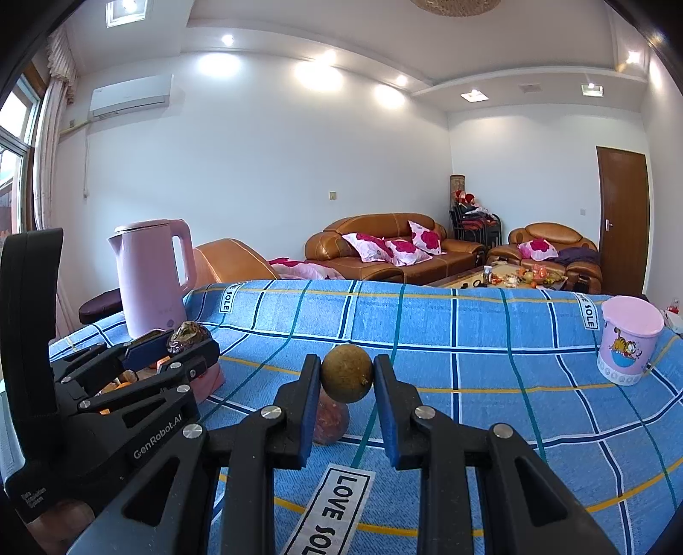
point (413, 383)-point (329, 419) closer to camera: Point (329, 419).
measured distance point (478, 180) to point (144, 390): 455 centimetres.
point (526, 397) camera range: 21 centimetres.
point (350, 111) depth: 257 centimetres.
camera-to-point (475, 135) distance: 336 centimetres.
3D distance between point (350, 111) and point (526, 397): 328 centimetres.
point (144, 390) camera range: 10 centimetres.
lens-to-point (478, 180) distance: 357 centimetres.
